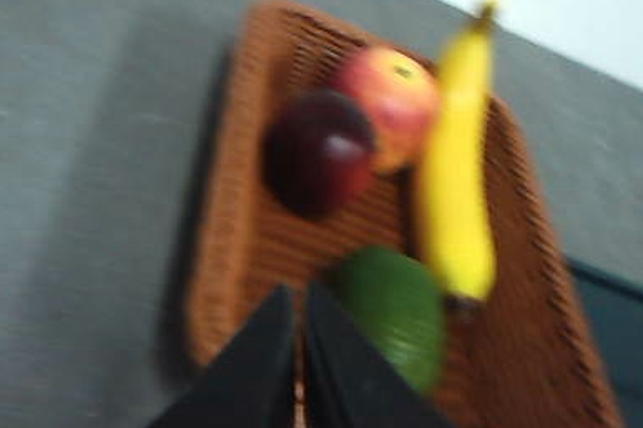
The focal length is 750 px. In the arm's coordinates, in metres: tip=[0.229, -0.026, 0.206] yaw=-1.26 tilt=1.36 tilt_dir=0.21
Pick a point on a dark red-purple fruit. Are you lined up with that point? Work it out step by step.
Dark red-purple fruit: pixel (316, 151)
Where the gripper would land if lowered straight down: below the image
Error right in the image: about 0.061 m
Error up in the image: about 0.227 m
Image right, in the arm's axes = (cos(yaw), sin(yaw)) = (cos(-1.26), sin(-1.26)) = (0.306, -0.952)
Image up, in the arm's axes = (-sin(yaw), cos(yaw)) = (0.952, 0.306)
Move = error right * image right + error up * image up = 0.061 * (0.306, -0.952) + 0.227 * (0.952, 0.306) = (0.235, 0.011) m
New position = tip + move = (0.229, -0.026) + (0.235, 0.011) = (0.464, -0.015) m
Distance to move = sqrt(0.235^2 + 0.011^2) = 0.235 m
Lined up (within 0.02 m)? 0.235 >= 0.02, so no
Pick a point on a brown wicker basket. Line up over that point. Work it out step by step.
Brown wicker basket: pixel (529, 380)
Where the gripper would land if lowered straight down: below the image
Error right in the image: about 0.188 m
Error up in the image: about 0.150 m
Image right, in the arm's axes = (cos(yaw), sin(yaw)) = (cos(-1.26), sin(-1.26)) = (0.306, -0.952)
Image up, in the arm's axes = (-sin(yaw), cos(yaw)) = (0.952, 0.306)
Move = error right * image right + error up * image up = 0.188 * (0.306, -0.952) + 0.150 * (0.952, 0.306) = (0.200, -0.133) m
New position = tip + move = (0.229, -0.026) + (0.200, -0.133) = (0.429, -0.159) m
Distance to move = sqrt(0.200^2 + (-0.133)^2) = 0.240 m
Already lined up (within 0.02 m)? 0.240 >= 0.02, so no
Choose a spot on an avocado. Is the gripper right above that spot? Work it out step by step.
Avocado: pixel (391, 312)
Where the gripper would land if lowered straight down: below the image
Error right in the image: about 0.095 m
Error up in the image: about 0.133 m
Image right, in the arm's axes = (cos(yaw), sin(yaw)) = (cos(-1.26), sin(-1.26)) = (0.306, -0.952)
Image up, in the arm's axes = (-sin(yaw), cos(yaw)) = (0.952, 0.306)
Move = error right * image right + error up * image up = 0.095 * (0.306, -0.952) + 0.133 * (0.952, 0.306) = (0.156, -0.050) m
New position = tip + move = (0.229, -0.026) + (0.156, -0.050) = (0.385, -0.076) m
Distance to move = sqrt(0.156^2 + (-0.050)^2) = 0.164 m
Lined up (within 0.02 m)? 0.164 >= 0.02, so no
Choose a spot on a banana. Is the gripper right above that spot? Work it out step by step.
Banana: pixel (457, 161)
Where the gripper would land if lowered straight down: below the image
Error right in the image: about 0.156 m
Error up in the image: about 0.274 m
Image right, in the arm's axes = (cos(yaw), sin(yaw)) = (cos(-1.26), sin(-1.26)) = (0.306, -0.952)
Image up, in the arm's axes = (-sin(yaw), cos(yaw)) = (0.952, 0.306)
Move = error right * image right + error up * image up = 0.156 * (0.306, -0.952) + 0.274 * (0.952, 0.306) = (0.309, -0.065) m
New position = tip + move = (0.229, -0.026) + (0.309, -0.065) = (0.538, -0.091) m
Distance to move = sqrt(0.309^2 + (-0.065)^2) = 0.316 m
Lined up (within 0.02 m)? 0.316 >= 0.02, so no
